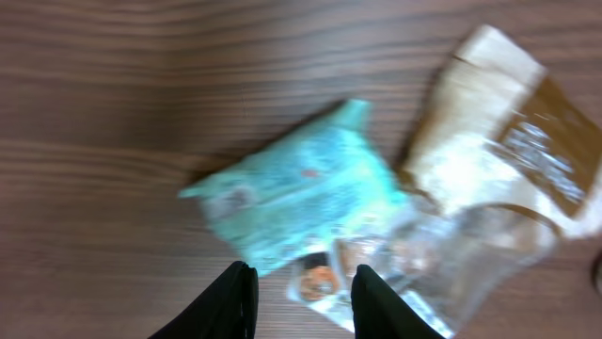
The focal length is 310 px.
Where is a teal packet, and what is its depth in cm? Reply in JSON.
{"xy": [310, 192], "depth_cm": 19.0}
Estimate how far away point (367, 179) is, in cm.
18.6
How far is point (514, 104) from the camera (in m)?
0.181
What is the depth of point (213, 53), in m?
0.186
